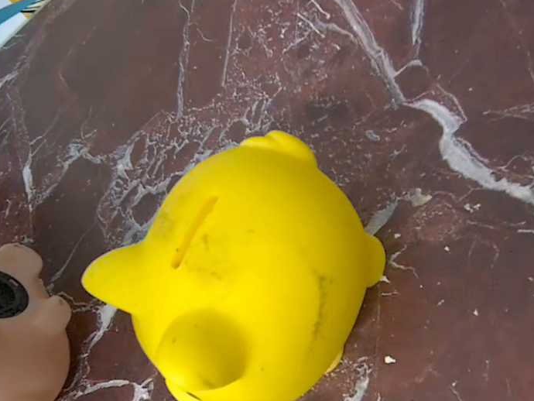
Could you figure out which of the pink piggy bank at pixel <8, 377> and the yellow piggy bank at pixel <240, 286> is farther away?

the pink piggy bank

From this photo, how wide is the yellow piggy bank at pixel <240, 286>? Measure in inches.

Close to 3.9 inches.

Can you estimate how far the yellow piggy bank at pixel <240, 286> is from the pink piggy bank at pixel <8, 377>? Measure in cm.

It comes to 21.3 centimetres.

